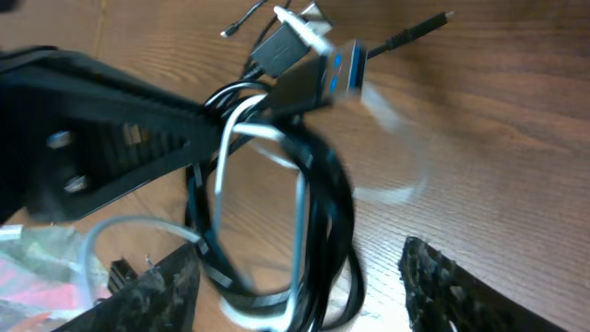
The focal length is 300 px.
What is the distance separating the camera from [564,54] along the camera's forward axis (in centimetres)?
20.5

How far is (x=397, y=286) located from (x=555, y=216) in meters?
0.130

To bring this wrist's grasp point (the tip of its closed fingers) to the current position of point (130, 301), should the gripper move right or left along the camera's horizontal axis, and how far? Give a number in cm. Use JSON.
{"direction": "left", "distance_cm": 3.4}

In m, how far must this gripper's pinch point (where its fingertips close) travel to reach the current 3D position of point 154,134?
0.090

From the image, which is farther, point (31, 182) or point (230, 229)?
point (230, 229)

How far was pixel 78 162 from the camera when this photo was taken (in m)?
0.127

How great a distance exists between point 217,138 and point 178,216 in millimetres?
399

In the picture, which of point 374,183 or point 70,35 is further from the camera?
point 70,35

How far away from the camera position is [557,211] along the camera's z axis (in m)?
0.202

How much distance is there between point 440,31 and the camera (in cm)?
25.6

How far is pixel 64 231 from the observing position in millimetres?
866

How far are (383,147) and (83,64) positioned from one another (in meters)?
0.235

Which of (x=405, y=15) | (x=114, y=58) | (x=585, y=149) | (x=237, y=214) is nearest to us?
(x=585, y=149)

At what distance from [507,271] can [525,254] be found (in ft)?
0.059

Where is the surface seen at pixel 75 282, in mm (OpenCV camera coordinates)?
(-678, 368, 924)

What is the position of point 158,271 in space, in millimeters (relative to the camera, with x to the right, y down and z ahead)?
(-33, 27, 74)

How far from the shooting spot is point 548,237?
0.205 metres

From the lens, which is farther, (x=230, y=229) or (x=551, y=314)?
(x=230, y=229)

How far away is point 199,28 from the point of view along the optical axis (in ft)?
1.607

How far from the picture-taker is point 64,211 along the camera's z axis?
0.130m

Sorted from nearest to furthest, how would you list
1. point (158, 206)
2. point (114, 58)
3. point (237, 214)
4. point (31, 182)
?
point (31, 182) → point (237, 214) → point (158, 206) → point (114, 58)

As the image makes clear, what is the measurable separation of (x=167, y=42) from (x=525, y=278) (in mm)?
609

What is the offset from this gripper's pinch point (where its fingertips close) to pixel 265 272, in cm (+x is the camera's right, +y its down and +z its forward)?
(-3.3, 9.8, 27.4)

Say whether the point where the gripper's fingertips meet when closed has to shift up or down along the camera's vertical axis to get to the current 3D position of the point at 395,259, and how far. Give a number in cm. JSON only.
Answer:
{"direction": "down", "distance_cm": 5.1}

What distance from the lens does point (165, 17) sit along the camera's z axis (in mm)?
564

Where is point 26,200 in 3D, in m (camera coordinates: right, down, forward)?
(-0.112, 0.015, 0.125)

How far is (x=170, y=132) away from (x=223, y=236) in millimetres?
312
